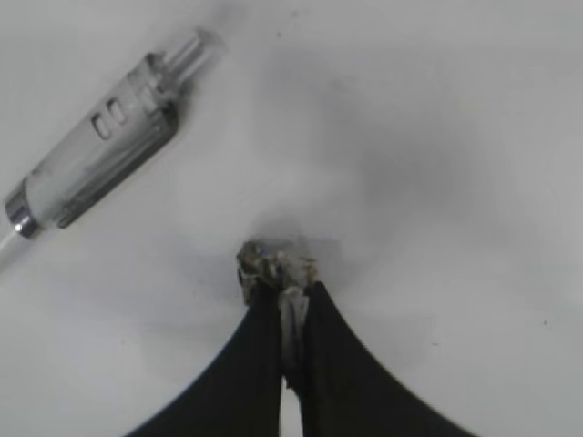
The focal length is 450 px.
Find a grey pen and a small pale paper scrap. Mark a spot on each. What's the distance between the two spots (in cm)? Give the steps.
Grey pen: at (101, 174), depth ≈ 10.2 cm
Small pale paper scrap: at (275, 259), depth ≈ 11.5 cm
Gap in the image plane ≈ 4.4 cm
Depth gap = 11.5 - 10.2 = 1.3 cm
Total distance = √(gap in the image plane² + depth gap²) = √(4.4² + 1.3²) = 4.6 cm
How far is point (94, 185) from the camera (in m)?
0.104
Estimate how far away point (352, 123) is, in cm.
10.5
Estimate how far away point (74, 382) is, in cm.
13.9
